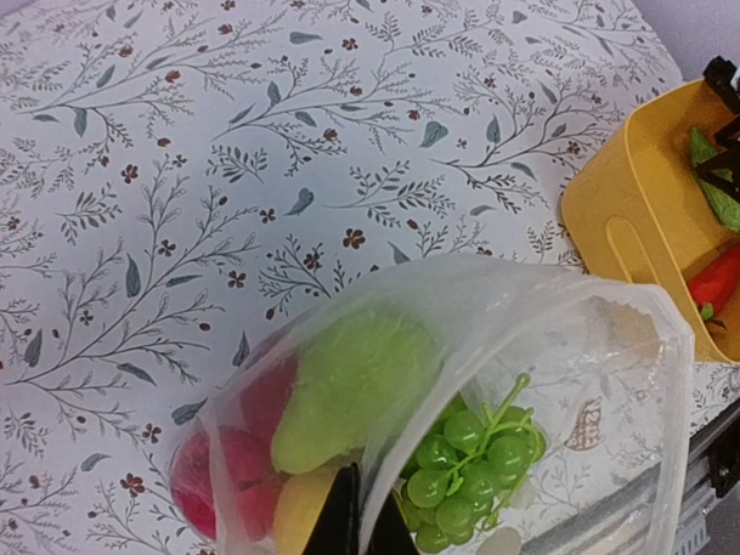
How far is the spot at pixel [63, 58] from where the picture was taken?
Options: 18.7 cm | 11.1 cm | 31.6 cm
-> 31.6 cm
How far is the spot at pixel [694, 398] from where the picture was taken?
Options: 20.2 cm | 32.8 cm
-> 32.8 cm
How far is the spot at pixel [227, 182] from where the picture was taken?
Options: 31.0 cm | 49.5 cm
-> 31.0 cm
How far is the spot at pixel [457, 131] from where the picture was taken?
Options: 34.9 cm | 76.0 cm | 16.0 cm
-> 34.9 cm
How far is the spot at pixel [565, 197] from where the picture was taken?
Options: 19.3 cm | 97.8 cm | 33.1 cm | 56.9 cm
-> 33.1 cm
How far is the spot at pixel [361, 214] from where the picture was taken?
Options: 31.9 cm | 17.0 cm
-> 31.9 cm
